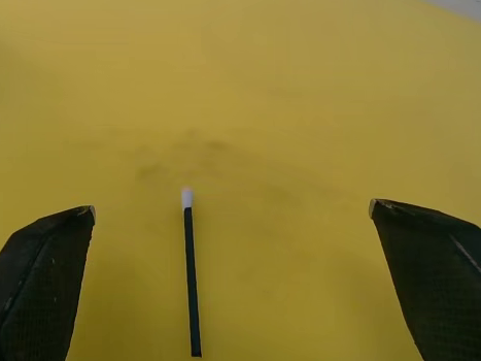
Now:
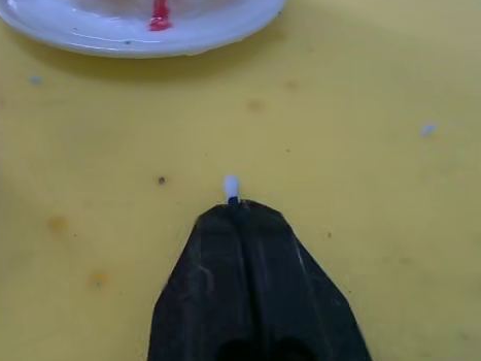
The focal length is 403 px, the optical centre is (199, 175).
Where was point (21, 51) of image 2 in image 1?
out of view
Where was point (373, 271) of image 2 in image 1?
out of view
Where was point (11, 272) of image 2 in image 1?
out of view
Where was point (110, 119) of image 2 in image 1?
out of view
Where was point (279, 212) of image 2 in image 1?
out of view
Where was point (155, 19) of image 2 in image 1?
out of view
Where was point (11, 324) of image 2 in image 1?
out of view
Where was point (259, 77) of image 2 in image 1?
out of view
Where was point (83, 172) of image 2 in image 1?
out of view
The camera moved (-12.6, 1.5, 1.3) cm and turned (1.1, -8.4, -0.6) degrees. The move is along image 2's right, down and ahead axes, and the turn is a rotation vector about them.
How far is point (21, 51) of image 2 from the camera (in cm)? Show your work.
In image 1: out of view, so can't triangulate
Depth ≈ 14.8 cm
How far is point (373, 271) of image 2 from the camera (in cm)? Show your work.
In image 1: out of view, so can't triangulate
Depth ≈ 9.2 cm
